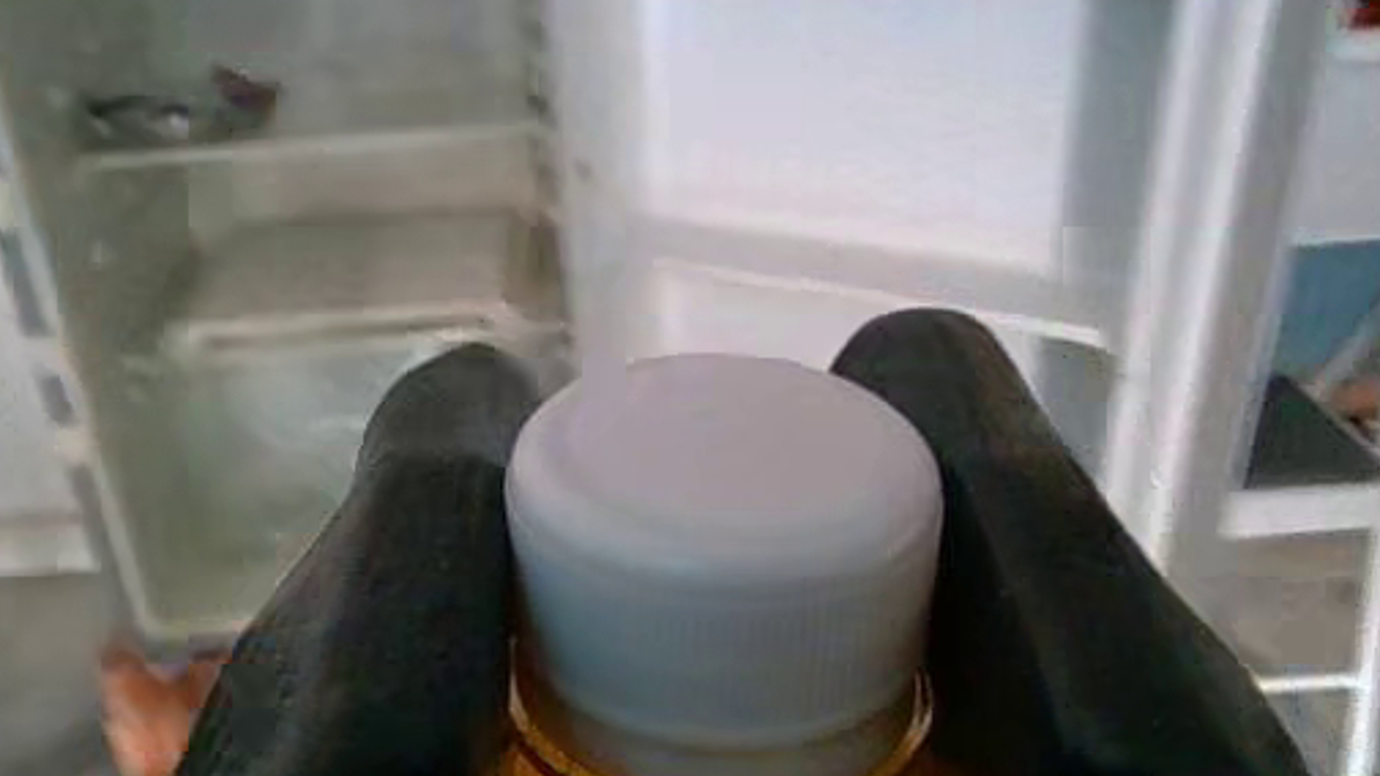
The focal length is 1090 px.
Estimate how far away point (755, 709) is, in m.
0.07
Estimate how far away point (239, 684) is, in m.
0.06
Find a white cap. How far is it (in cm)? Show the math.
Position in the image: (725, 520)
Opposite edges: (523, 582), (933, 582)
Apparent size = 933 − 523 = 410 px
Physical size ≈ 2.6 cm
Distance = focal length × physical size ÷ apparent size = 1090 × 2.6 ÷ 410 = 6.9 cm
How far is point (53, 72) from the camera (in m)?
0.85
